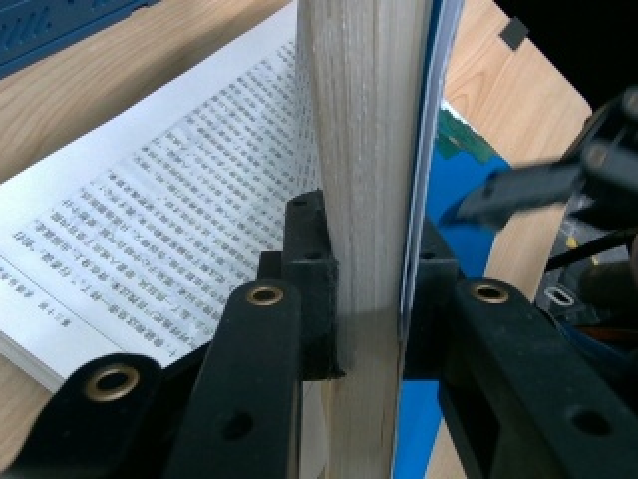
### What depth does the camera see the spot at (22,278) at in inches? Number only.
6.7

### is the printed page near (144,230) nearer to camera compared to the spot at (559,220)
True or false?
true

### the depth at the spot at (148,378) in inches? Number only.
2.4

